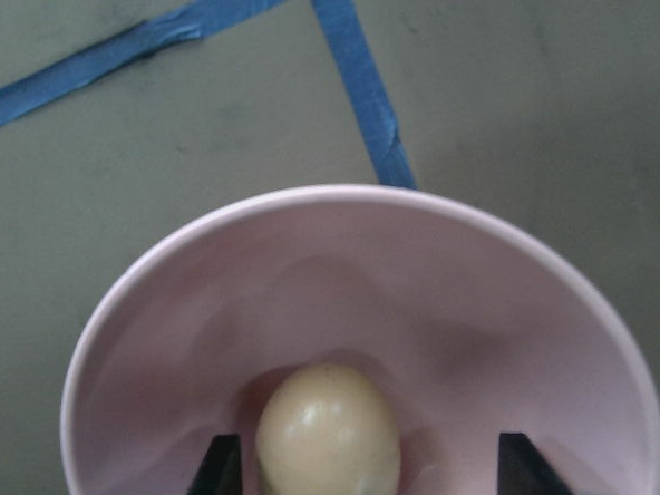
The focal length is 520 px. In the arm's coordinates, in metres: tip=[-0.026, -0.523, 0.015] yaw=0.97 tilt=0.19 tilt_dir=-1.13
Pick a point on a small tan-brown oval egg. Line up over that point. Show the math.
Small tan-brown oval egg: pixel (329, 453)
Where the gripper would land: (367, 454)
Error right in the image ≈ -0.009 m
Error up in the image ≈ 0.017 m
Image right, in the arm's axes = (cos(yaw), sin(yaw)) = (cos(0.97), sin(0.97)) = (0.565, 0.825)
Image up, in the arm's axes = (-sin(yaw), cos(yaw)) = (-0.825, 0.565)
Move = error right × image right + error up × image up = -0.009 × (0.565, 0.825) + 0.017 × (-0.825, 0.565) = (-0.019, 0.002) m
Target = tip + move = (-0.026, -0.523) + (-0.019, 0.002) = (-0.045, -0.521) m
Length of the move = √((-0.019)² + 0.002²) = 0.019 m
Lined up to begin with (within 0.02 m)? 0.019 < 0.02, so yes
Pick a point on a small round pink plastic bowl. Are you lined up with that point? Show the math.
Small round pink plastic bowl: pixel (474, 312)
Where the gripper would land: (367, 454)
Error right in the image ≈ 0.030 m
Error up in the image ≈ 0.048 m
Image right, in the arm's axes = (cos(yaw), sin(yaw)) = (cos(0.97), sin(0.97)) = (0.565, 0.825)
Image up, in the arm's axes = (-sin(yaw), cos(yaw)) = (-0.825, 0.565)
Move = error right × image right + error up × image up = 0.030 × (0.565, 0.825) + 0.048 × (-0.825, 0.565) = (-0.023, 0.052) m
Target = tip + move = (-0.026, -0.523) + (-0.023, 0.052) = (-0.049, -0.471) m
Length of the move = √((-0.023)² + 0.052²) = 0.057 m
Lined up (within 0.02 m)? 0.057 ≥ 0.02, so no
